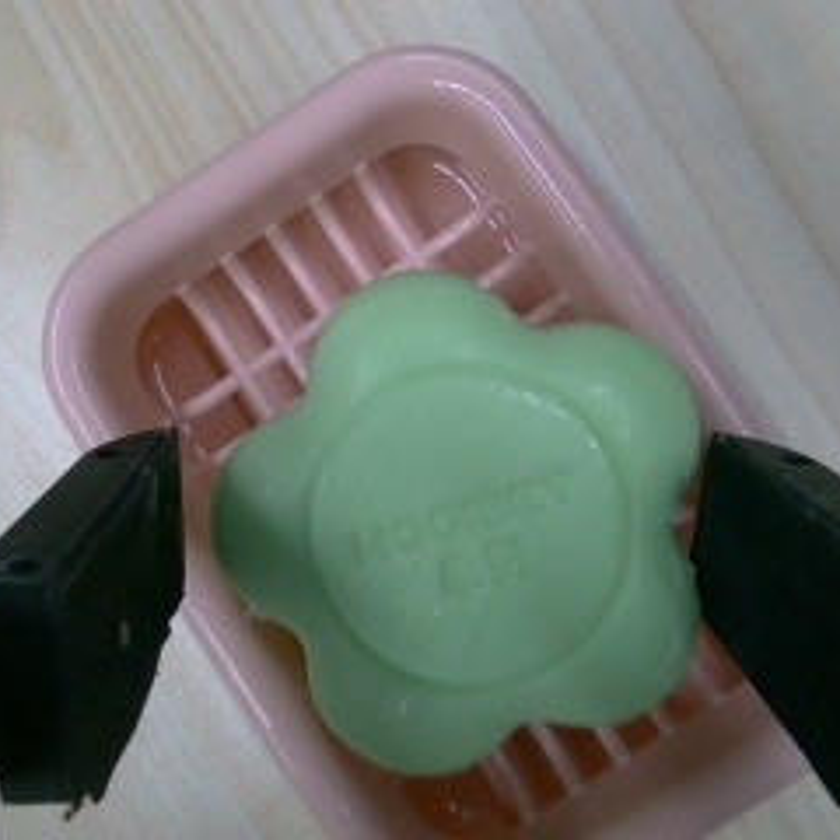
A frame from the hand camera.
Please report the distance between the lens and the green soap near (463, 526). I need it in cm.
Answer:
9
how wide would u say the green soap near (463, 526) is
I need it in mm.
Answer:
56
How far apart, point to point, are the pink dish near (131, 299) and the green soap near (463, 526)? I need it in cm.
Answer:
6
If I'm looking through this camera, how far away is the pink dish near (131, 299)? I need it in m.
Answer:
0.12
